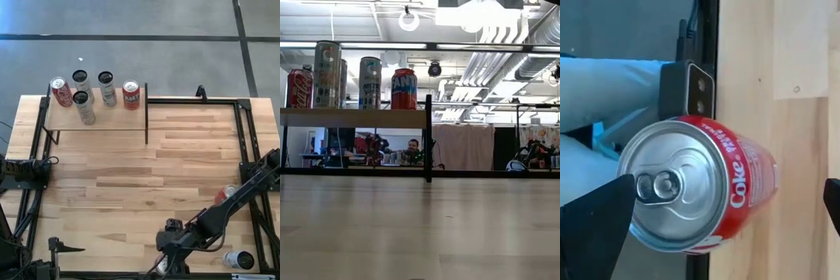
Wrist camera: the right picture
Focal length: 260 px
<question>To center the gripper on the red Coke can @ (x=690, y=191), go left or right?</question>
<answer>Left</answer>
